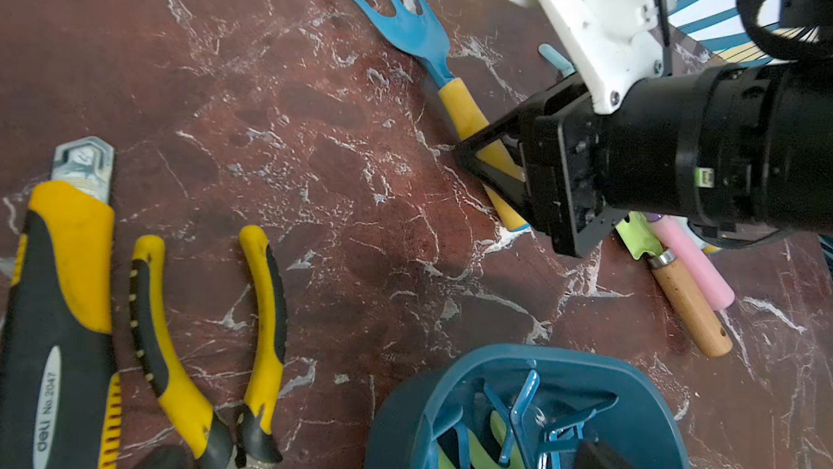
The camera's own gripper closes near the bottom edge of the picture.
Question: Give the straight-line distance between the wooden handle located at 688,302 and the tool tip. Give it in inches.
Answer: 13.7 in

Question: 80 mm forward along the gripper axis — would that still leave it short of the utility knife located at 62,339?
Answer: nope

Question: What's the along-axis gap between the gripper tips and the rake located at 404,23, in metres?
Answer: 0.254 m

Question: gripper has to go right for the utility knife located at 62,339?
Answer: nope

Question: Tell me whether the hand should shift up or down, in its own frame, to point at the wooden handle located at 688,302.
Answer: down

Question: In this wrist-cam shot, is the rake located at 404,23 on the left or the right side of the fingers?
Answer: right

